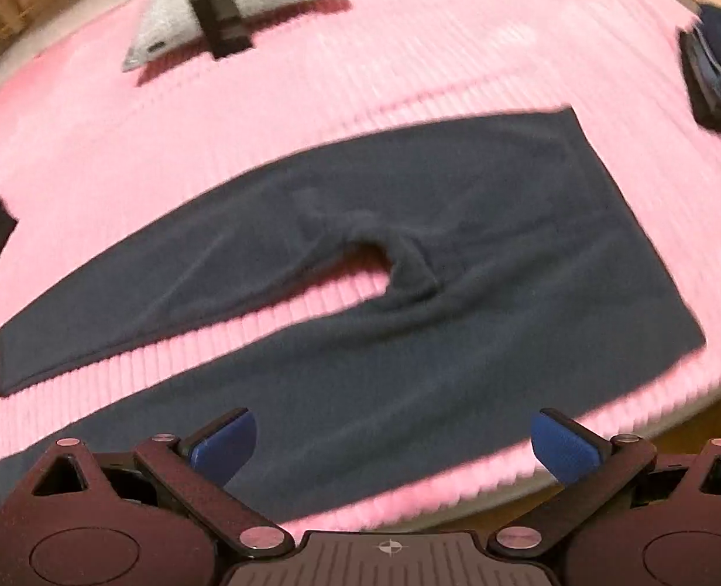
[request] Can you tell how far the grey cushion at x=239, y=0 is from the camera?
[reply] The camera sees the grey cushion at x=239, y=0 at a depth of 61.9 centimeters.
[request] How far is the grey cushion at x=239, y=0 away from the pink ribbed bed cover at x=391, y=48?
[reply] A string stretched from the grey cushion at x=239, y=0 to the pink ribbed bed cover at x=391, y=48 would measure 29.7 centimeters.
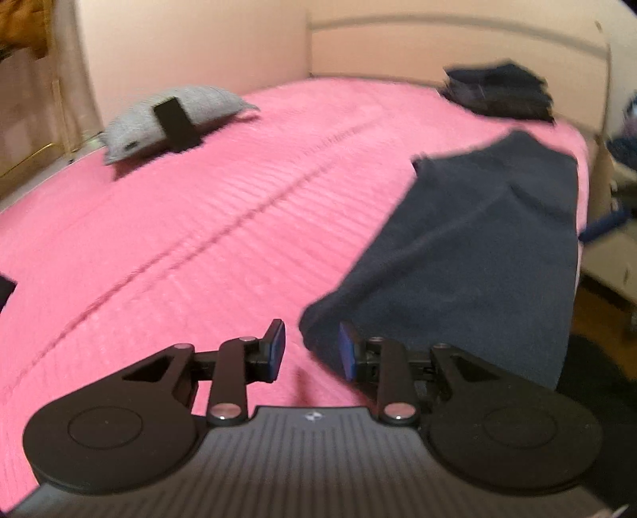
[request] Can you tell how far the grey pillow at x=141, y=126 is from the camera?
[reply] The camera sees the grey pillow at x=141, y=126 at a depth of 57.2 centimeters.
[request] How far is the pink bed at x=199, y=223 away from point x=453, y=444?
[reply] A string stretched from the pink bed at x=199, y=223 to point x=453, y=444 would measure 37.4 centimeters.
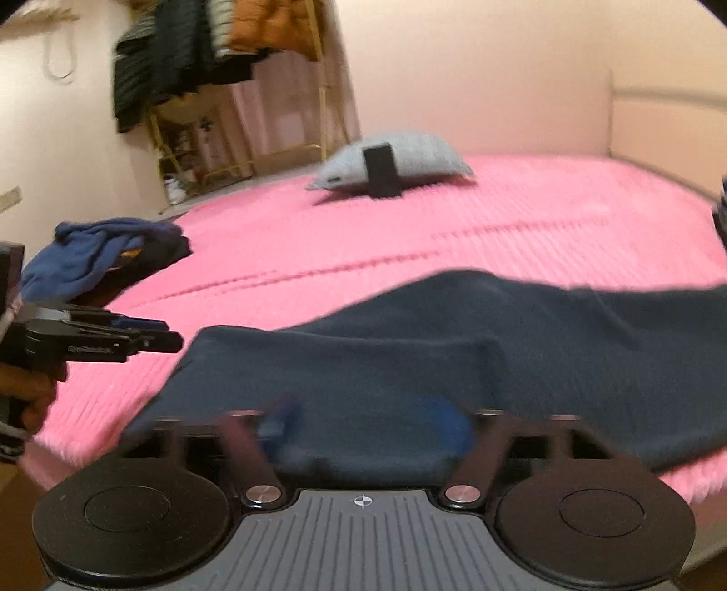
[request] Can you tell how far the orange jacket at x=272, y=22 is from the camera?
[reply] The camera sees the orange jacket at x=272, y=22 at a depth of 107.0 centimeters.
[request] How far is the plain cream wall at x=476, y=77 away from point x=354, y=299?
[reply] A string stretched from the plain cream wall at x=476, y=77 to point x=354, y=299 would measure 133.9 centimeters.
